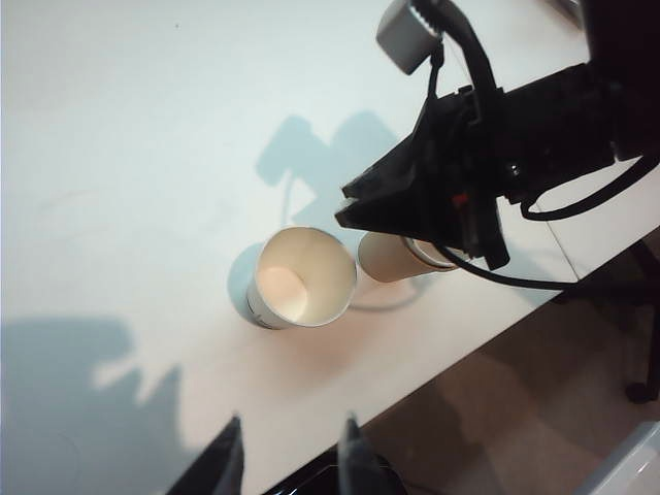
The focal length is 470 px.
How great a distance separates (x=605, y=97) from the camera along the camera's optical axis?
9.05 inches

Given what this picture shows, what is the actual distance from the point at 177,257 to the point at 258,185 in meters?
0.097

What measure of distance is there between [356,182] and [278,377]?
0.580ft

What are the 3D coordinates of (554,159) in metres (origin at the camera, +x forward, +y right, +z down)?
(0.244, 0.112, -0.046)

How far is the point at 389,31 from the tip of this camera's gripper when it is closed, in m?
0.200

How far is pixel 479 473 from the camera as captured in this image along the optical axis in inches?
47.84

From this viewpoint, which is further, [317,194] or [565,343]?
[565,343]

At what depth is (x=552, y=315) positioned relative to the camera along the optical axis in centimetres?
146.0

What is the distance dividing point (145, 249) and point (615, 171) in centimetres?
58.8

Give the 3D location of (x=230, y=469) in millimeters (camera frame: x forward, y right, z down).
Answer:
(84, -19, 39)

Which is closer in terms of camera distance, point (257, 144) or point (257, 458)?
point (257, 458)

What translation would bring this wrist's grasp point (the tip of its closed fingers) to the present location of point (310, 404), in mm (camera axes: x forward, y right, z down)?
(293, -14, 91)

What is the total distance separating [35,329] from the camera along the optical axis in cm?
33.0

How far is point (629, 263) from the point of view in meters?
1.621

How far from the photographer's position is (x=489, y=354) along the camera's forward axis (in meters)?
1.334

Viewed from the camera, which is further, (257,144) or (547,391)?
(547,391)

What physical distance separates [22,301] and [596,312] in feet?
5.266

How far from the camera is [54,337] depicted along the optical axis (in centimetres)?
33.3

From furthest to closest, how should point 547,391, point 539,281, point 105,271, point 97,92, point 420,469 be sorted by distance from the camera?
point 547,391
point 420,469
point 539,281
point 97,92
point 105,271

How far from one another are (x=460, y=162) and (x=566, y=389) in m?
1.382

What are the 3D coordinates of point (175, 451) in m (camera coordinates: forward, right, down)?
(0.342, -0.118, 0.147)

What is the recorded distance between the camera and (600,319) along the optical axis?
60.07 inches

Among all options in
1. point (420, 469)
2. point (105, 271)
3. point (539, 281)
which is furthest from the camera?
point (420, 469)

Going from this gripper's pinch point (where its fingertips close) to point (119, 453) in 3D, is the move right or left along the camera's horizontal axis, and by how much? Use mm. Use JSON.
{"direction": "left", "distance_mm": 144}

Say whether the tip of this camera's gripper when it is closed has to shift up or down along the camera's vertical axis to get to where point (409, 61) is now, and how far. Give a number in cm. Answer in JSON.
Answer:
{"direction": "up", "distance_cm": 13.1}

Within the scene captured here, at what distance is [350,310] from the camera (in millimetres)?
426

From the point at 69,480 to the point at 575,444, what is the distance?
1406 millimetres
